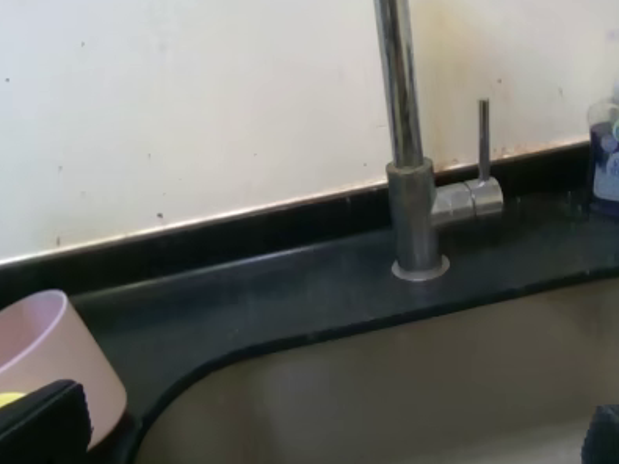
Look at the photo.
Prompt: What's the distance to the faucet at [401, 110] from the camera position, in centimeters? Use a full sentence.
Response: Relative to the camera, the faucet at [401, 110] sits at a depth of 37.5 cm.

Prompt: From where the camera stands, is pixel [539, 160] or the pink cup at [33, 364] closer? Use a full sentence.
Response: Depth-wise, of pixel [539, 160] and the pink cup at [33, 364], the nearer is the pink cup at [33, 364].

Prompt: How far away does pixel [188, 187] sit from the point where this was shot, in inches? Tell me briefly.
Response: Pixel [188, 187] lies at roughly 19.3 in from the camera.

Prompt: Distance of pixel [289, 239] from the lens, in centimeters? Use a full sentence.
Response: The estimated depth of pixel [289, 239] from the camera is 50.0 cm.

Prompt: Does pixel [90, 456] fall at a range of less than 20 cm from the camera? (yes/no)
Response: no

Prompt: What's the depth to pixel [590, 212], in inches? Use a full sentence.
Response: In this image, the depth of pixel [590, 212] is roughly 18.3 in.

